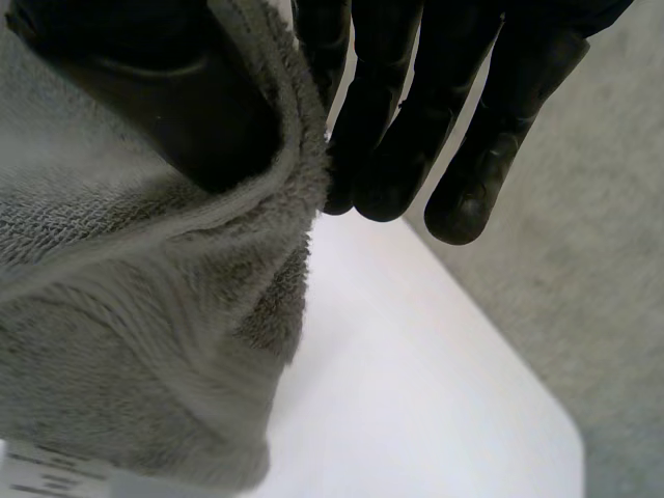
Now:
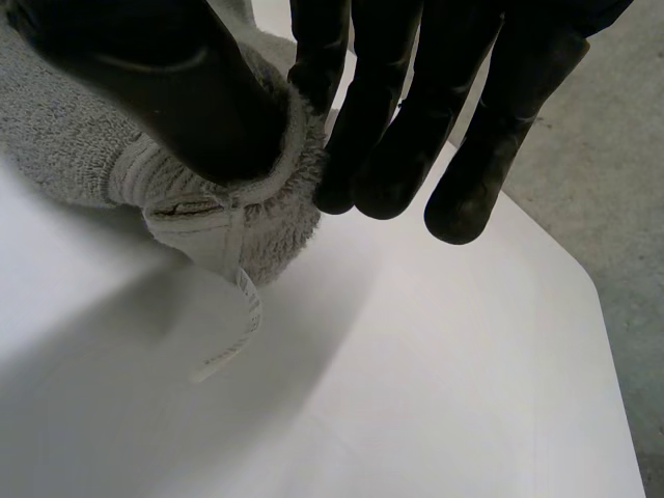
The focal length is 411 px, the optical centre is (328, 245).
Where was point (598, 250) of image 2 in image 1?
[588, 409]
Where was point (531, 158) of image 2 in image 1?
[532, 313]
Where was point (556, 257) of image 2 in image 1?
[544, 412]
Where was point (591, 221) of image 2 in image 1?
[584, 381]
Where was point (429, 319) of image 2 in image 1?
[398, 477]
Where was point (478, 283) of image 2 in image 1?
[453, 442]
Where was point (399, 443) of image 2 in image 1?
out of view
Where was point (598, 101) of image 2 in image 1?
[593, 278]
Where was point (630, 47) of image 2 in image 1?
[622, 241]
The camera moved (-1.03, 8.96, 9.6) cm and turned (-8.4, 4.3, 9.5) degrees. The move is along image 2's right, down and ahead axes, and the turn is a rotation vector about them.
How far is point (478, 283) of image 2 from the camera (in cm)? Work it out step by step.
Match in image 1: (453, 442)
Lens distortion: small
With the camera's turn undone = (453, 442) rotated by (8.4, -4.3, -9.5) degrees = (438, 351)
Parallax in y = 351 − 283 = 68 px
Pixels from centre = 351 − 245 = 106 px
Depth = (focal length × move down − pixels from centre × move ahead) ÷ parallax = (411 × 8.96 − 106 × 9.6) ÷ 68 = (3682.56 − 1017.6) ÷ 68 = 2664.96 ÷ 68 = 39.2 cm
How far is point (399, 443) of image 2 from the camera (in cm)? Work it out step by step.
Match in image 1: out of view, so can't triangulate
Depth ≈ 21.9 cm
